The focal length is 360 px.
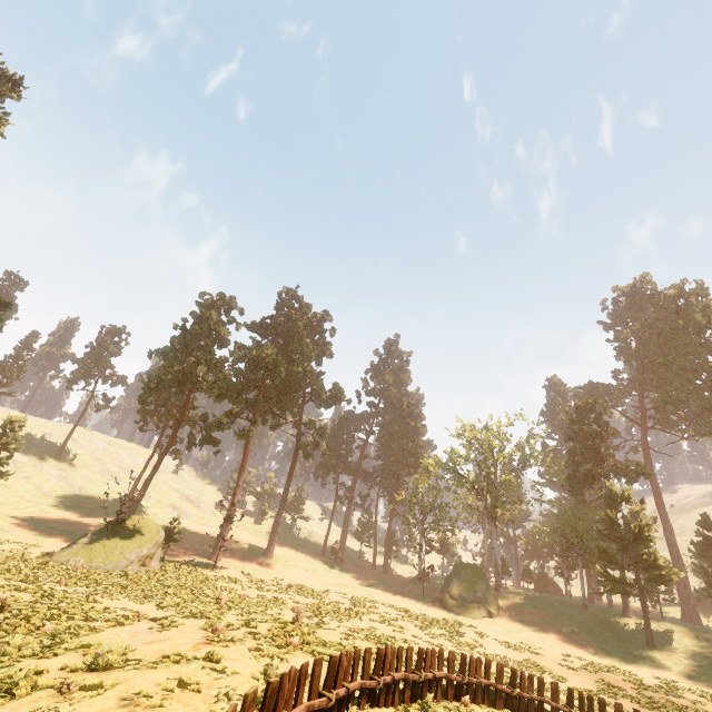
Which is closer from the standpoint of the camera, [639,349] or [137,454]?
[639,349]

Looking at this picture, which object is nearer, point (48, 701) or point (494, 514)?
point (48, 701)

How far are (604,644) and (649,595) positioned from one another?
18845 mm

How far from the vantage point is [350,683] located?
7.89m

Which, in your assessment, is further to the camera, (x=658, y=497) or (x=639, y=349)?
(x=639, y=349)

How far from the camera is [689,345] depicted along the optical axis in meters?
51.8

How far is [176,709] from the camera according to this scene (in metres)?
6.09

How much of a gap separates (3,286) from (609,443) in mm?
109738

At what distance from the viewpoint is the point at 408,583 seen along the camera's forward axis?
5044cm

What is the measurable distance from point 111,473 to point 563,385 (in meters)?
91.9

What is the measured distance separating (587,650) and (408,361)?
162 feet

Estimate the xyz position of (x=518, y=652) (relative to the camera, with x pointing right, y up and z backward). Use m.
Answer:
(12.12, -22.06, -26.48)

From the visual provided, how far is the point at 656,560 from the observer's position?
31781 millimetres

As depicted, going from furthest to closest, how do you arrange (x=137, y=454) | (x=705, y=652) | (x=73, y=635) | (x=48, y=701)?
1. (x=137, y=454)
2. (x=705, y=652)
3. (x=73, y=635)
4. (x=48, y=701)

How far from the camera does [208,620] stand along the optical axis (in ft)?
41.4

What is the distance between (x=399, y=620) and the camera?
2739cm

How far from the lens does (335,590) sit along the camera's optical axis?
34406 mm

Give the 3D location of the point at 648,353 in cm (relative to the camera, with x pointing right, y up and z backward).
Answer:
(4842, 46, -5903)

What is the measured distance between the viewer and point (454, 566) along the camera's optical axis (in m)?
44.0

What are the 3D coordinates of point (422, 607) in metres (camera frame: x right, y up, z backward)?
(6.44, -24.53, -34.66)

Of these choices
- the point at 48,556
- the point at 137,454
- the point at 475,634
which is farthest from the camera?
the point at 137,454

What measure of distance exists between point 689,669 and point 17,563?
4894 cm

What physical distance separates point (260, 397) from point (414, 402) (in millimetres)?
31064
